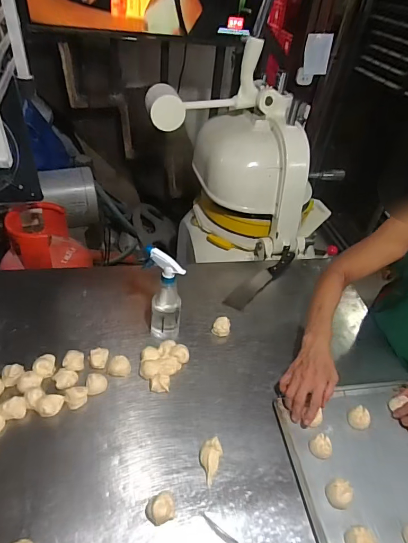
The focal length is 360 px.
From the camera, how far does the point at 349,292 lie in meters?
1.05

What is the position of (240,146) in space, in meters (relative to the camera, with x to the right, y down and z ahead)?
(0.110, -0.371, 1.068)

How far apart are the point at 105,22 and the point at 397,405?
126.0cm

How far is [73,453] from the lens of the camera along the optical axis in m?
0.66

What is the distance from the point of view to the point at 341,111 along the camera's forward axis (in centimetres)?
221.9

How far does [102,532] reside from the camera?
58.6cm

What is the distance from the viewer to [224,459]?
0.68 m

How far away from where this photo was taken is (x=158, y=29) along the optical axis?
108.7 cm

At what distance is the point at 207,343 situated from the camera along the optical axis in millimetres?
886

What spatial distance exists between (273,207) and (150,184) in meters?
1.06

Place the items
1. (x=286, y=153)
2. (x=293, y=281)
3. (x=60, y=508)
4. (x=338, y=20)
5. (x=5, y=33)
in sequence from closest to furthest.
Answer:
(x=60, y=508), (x=5, y=33), (x=286, y=153), (x=293, y=281), (x=338, y=20)

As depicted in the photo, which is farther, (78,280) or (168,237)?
(168,237)

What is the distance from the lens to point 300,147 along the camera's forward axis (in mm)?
1004

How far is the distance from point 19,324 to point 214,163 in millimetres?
702

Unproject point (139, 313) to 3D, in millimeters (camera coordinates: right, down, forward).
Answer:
(-164, 105, 906)

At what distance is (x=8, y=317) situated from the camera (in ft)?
2.87

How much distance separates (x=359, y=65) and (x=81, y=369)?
2.12m

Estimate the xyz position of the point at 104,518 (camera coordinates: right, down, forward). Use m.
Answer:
(-0.166, 0.414, 0.599)

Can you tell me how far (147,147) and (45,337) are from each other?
1205mm

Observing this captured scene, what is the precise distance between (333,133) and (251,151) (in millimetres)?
1564

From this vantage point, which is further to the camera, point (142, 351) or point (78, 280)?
point (78, 280)

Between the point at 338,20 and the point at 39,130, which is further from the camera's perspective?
the point at 338,20

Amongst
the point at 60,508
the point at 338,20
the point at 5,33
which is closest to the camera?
the point at 60,508
